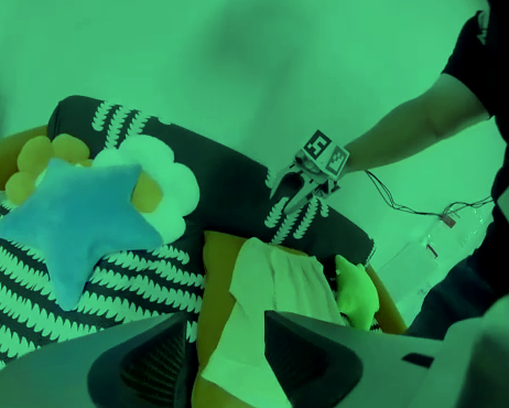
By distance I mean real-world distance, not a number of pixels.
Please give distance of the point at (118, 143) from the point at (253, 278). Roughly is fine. 21 in
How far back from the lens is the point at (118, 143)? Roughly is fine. 15 in
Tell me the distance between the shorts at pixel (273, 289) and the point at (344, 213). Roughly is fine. 23 in
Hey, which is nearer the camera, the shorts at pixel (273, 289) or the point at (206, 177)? the shorts at pixel (273, 289)
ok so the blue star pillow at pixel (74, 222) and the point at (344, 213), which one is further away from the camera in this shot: the point at (344, 213)
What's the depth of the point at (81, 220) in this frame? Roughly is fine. 8 in
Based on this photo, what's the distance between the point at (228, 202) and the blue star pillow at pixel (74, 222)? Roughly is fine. 17 in
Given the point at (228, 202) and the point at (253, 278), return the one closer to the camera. the point at (253, 278)
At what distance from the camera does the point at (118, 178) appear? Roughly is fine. 12 in
